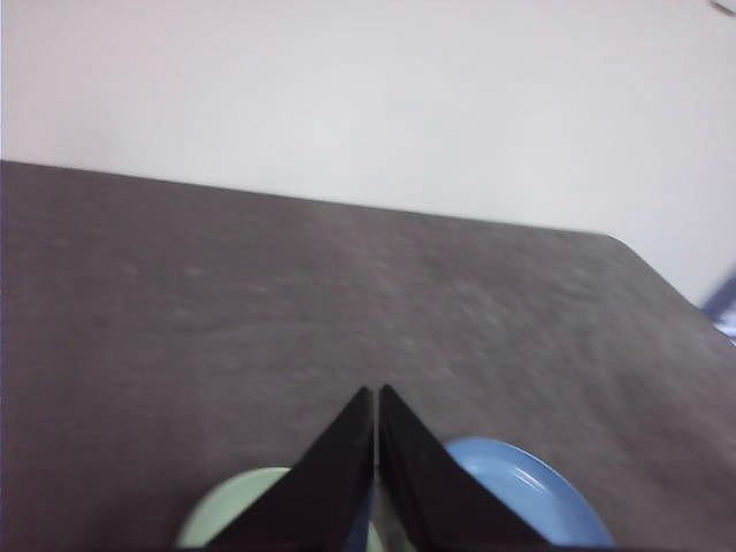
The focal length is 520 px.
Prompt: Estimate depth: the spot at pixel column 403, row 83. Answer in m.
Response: around 0.762 meters

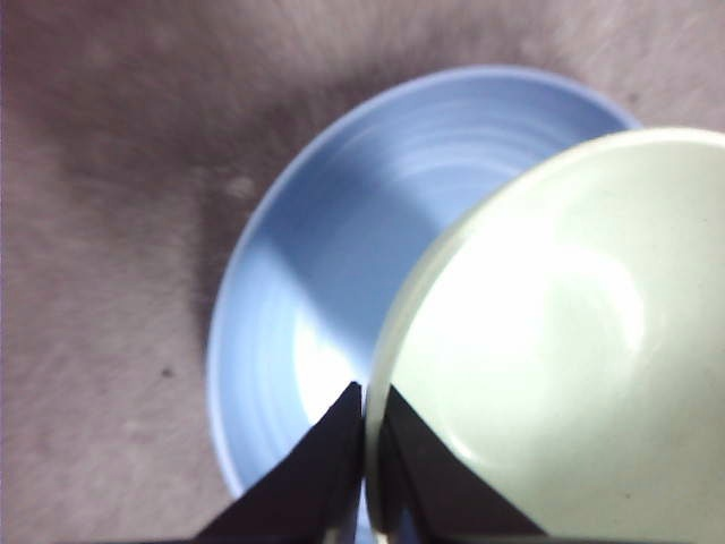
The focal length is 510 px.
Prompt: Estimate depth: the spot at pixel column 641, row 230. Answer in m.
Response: around 0.151 meters

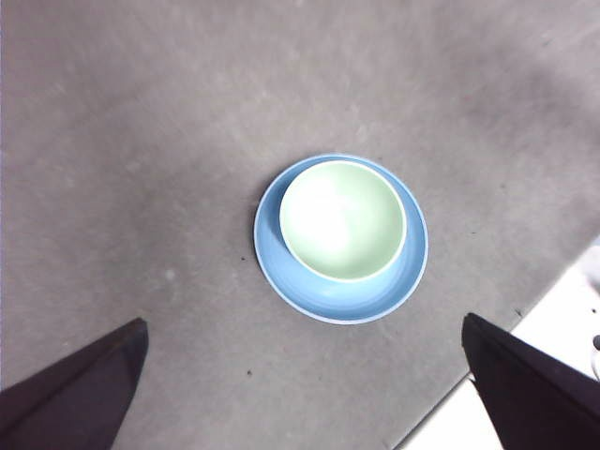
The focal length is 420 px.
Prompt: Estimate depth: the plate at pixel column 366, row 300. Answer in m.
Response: around 0.474 meters

